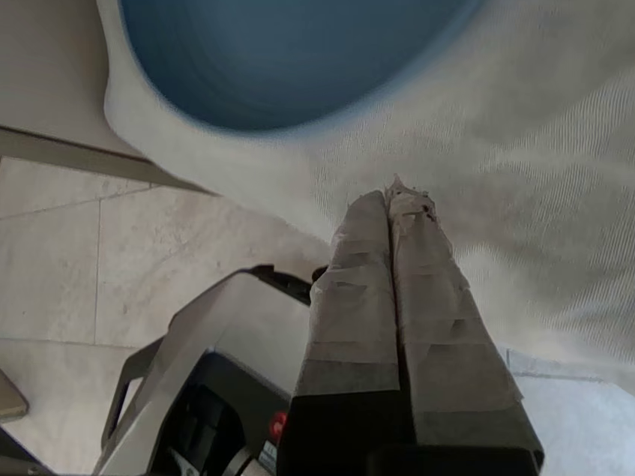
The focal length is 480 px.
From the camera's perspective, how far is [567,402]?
56.1 cm

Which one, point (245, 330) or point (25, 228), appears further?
point (25, 228)

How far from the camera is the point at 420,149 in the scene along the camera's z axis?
0.17 m

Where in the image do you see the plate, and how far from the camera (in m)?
(286, 40), 0.211 m

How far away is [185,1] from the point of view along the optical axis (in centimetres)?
23.9

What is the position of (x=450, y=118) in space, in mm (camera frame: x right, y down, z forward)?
(45, -40, 160)

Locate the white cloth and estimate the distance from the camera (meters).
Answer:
(579, 205), 0.138 meters

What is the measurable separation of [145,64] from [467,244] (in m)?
0.17

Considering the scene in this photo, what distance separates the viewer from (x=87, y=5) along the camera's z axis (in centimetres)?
28.3

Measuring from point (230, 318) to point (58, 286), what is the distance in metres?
0.88

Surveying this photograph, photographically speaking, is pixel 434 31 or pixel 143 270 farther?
pixel 143 270

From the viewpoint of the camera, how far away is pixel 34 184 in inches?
53.02

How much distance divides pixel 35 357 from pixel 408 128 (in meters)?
1.35

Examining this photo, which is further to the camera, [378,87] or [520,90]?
[378,87]

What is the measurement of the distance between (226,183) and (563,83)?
142 millimetres

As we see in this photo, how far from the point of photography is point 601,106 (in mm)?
129

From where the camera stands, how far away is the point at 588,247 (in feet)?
0.45

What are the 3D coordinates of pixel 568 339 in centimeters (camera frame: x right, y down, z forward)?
(7.9, 3.2, 14.7)

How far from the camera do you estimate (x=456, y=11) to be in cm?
15.3
